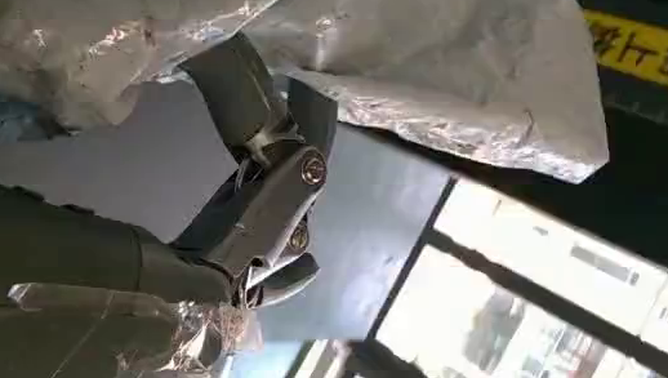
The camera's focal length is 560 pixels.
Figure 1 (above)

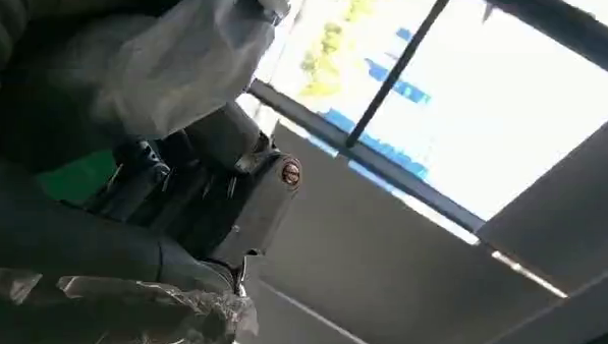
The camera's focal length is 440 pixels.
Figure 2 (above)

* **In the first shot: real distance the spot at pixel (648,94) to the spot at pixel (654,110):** 0.7 centimeters
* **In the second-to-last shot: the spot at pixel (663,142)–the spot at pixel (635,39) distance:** 4.7 centimeters
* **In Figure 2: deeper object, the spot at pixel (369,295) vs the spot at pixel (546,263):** The spot at pixel (369,295)
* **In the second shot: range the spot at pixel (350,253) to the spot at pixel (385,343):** 91.9 centimeters
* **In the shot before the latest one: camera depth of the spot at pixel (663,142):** 23.4 centimeters
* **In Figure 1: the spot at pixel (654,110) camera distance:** 23.7 centimeters
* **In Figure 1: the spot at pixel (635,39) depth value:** 24.4 centimeters
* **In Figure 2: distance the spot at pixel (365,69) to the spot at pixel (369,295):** 168.8 centimeters
